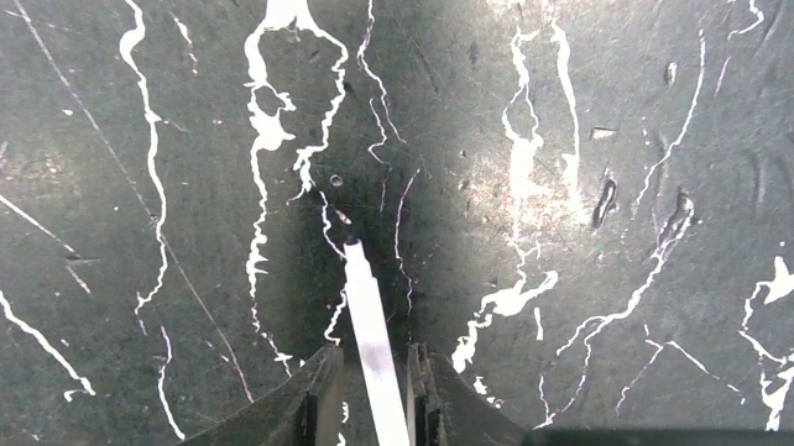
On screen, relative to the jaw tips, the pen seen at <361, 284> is higher.
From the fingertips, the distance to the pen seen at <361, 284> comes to 2 cm.
